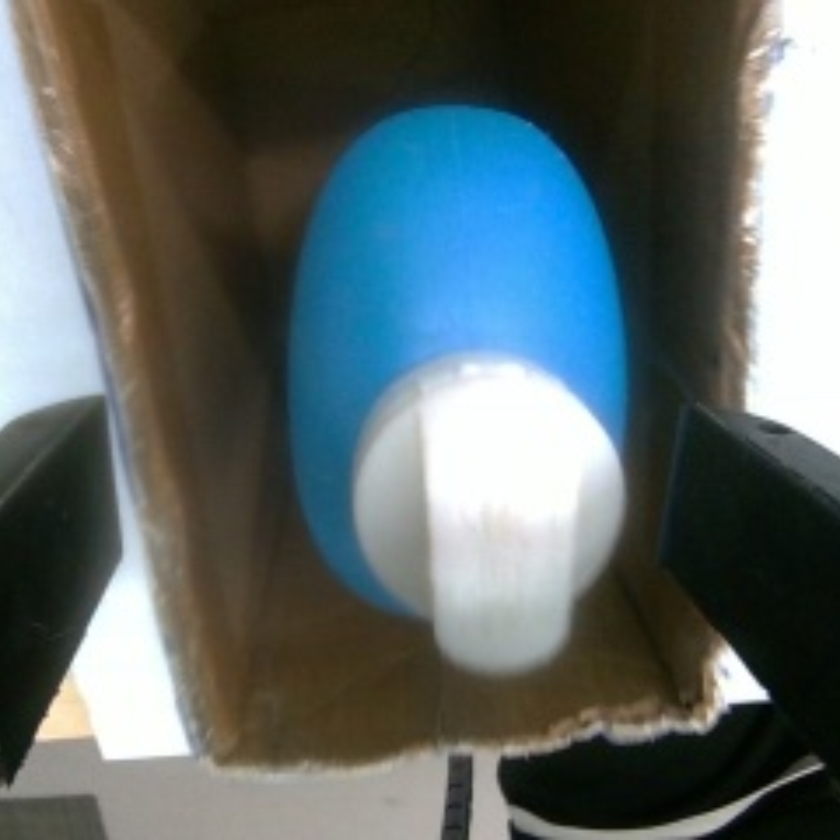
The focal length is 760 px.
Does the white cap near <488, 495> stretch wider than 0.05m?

No.

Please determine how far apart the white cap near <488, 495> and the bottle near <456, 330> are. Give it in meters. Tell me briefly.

About 0.025m apart.

